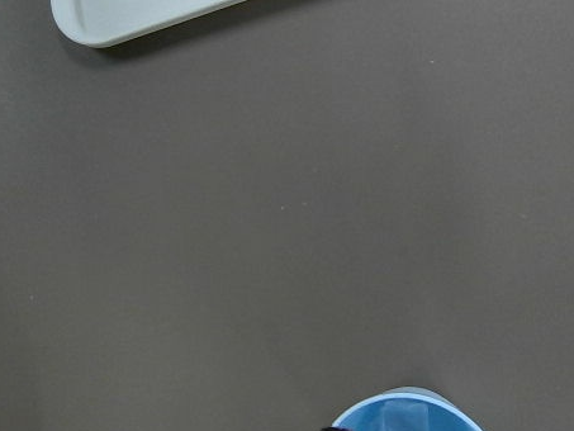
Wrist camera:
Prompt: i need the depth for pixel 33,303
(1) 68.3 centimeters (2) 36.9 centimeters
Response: 2

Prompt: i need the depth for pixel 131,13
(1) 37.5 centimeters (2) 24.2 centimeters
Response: 1

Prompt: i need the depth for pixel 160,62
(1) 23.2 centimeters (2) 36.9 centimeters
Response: 2

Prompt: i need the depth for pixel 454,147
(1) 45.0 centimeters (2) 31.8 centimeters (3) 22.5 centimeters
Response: 2

